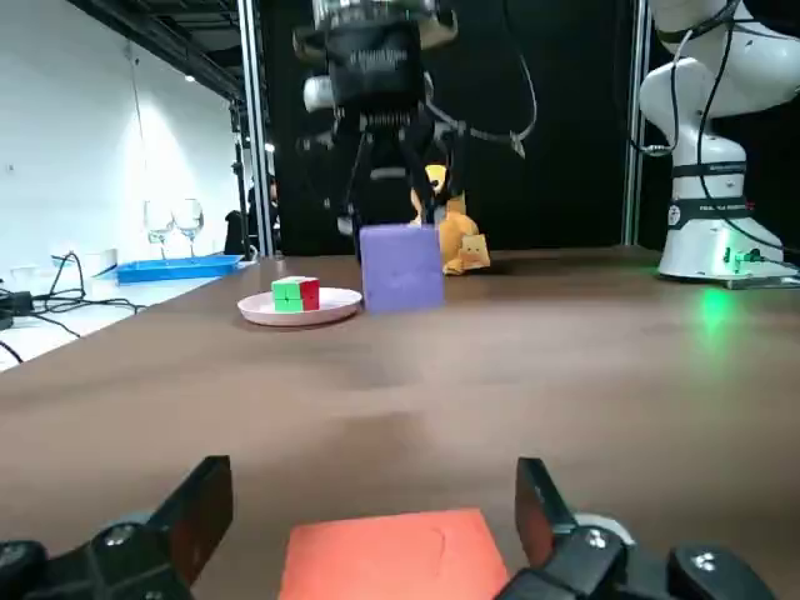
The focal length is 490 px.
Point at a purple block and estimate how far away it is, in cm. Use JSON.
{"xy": [401, 259], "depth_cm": 34.4}
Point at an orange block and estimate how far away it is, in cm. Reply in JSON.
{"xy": [423, 555], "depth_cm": 13.9}
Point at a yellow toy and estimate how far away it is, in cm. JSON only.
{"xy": [465, 250], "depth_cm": 103.1}
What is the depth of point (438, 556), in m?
0.139
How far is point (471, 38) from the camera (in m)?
1.422
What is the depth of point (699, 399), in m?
0.383
